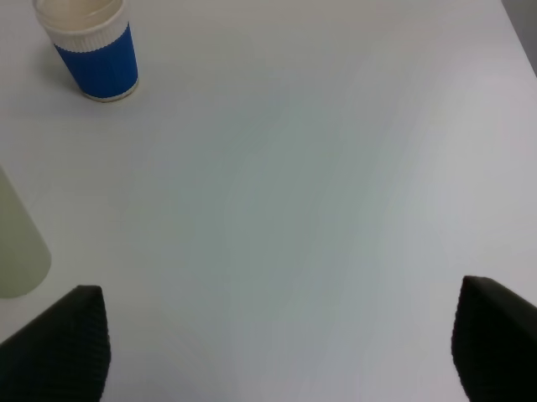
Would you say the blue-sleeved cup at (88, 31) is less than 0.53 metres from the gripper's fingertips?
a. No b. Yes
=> b. Yes
